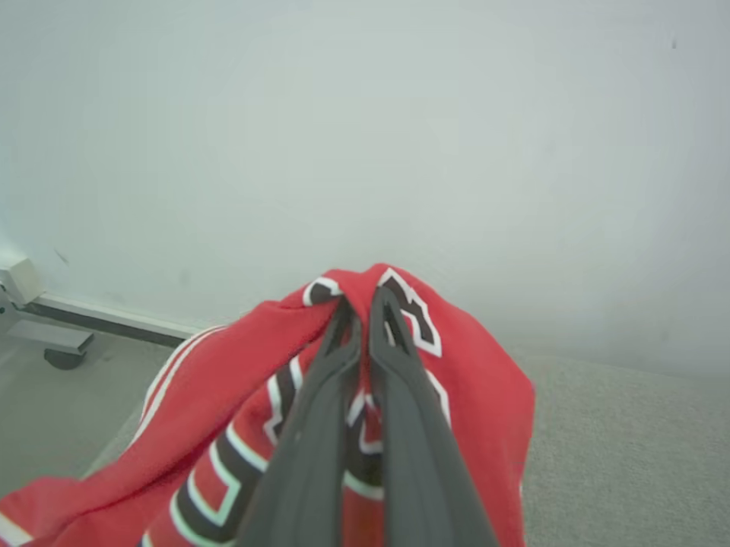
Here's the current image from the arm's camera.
* **pale wall pixel:** (x=407, y=114)
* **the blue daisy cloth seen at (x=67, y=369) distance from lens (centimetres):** blue daisy cloth not found
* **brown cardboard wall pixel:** not in the image
